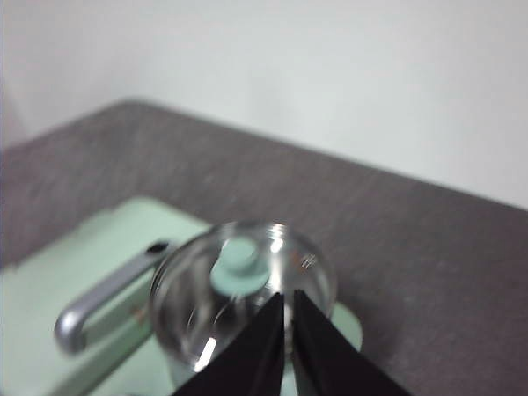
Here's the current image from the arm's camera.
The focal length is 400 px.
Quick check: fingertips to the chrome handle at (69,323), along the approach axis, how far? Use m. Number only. 0.177
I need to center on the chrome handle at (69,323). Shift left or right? left
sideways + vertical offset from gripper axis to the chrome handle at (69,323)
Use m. left 0.184 and down 0.140
